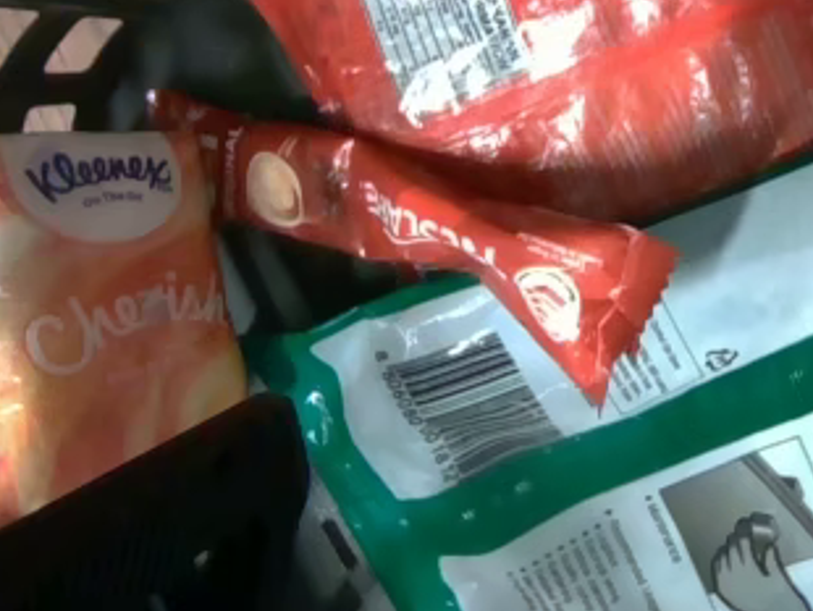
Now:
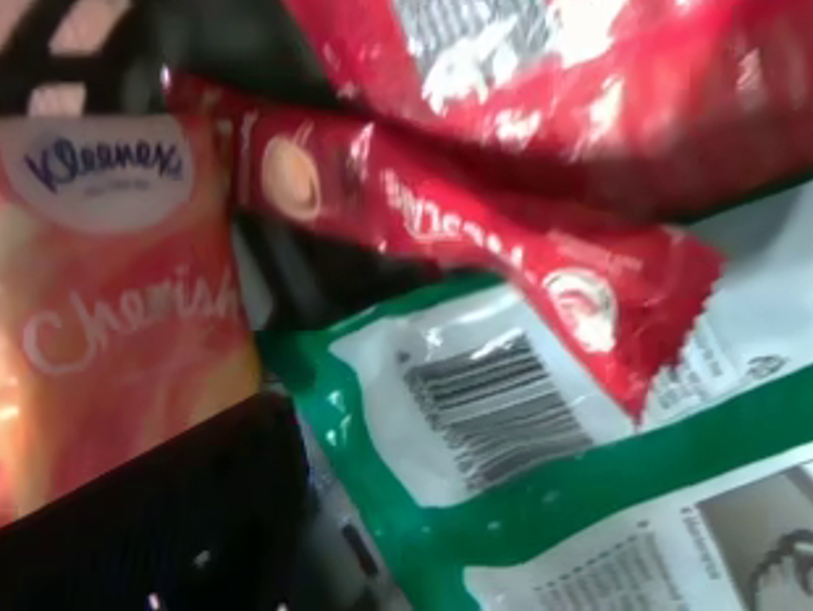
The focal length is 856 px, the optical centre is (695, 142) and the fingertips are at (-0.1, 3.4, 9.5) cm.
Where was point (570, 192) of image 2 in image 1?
[538, 198]
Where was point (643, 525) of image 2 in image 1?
[609, 513]
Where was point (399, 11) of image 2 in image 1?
[378, 33]
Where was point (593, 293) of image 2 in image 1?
[559, 288]
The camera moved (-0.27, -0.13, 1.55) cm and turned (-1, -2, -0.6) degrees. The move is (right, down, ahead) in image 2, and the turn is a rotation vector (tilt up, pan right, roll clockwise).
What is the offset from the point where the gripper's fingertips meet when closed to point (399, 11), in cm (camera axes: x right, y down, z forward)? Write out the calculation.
Same point in image 1: (378, 33)
Lens distortion: small
Without the rotation = (378, 33) rotated by (1, 2, 0.6) degrees = (412, 16)
Shift in x = 412 - 399 = 13 px
Pixels from centre = 412 - 695 = -283 px
Depth = (focal length · move right - pixels from centre · move ahead) / shift = (856 · (-0.27) - (-283) · 1.55) / 13 = (-231.12 - (-438.65)) / 13 = 207.53 / 13 = 16.0 cm
Right of the camera = (x - centre x) · depth / focal length = (399 - 695) · 16.0 / 856 = -5.5 cm
Down from the camera = (y - centre y) · depth / focal length = (11 - 142) · 16.0 / 856 = -2.4 cm
Offset = (right, down, depth) - fingertips = (-5.5, -2.4, 16.0) - (-0.1, 3.4, 9.5) = (-5.4, -5.8, 6.5) cm
Between the fingers? no
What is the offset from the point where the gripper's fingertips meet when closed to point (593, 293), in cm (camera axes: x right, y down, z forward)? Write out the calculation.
Same point in image 1: (559, 288)
Lens distortion: small
Without the rotation = (559, 288) rotated by (1, 2, 0.6) degrees = (588, 271)
Shift in y = 271 - 293 = -22 px
Pixels from centre = 271 - 142 = 129 px
Depth = (focal length · move down - pixels from centre · move ahead) / shift = (856 · (-0.13) - 129 · 1.55) / (-22) = (-111.28 - 199.95) / (-22) = -311.23 / (-22) = 14.1 cm
Right of the camera = (x - centre x) · depth / focal length = (593 - 695) · 14.1 / 856 = -1.7 cm
Down from the camera = (y - centre y) · depth / focal length = (293 - 142) · 14.1 / 856 = 2.5 cm
Offset = (right, down, depth) - fingertips = (-1.7, 2.5, 14.1) - (-0.1, 3.4, 9.5) = (-1.6, -0.9, 4.6) cm
Between the fingers? no
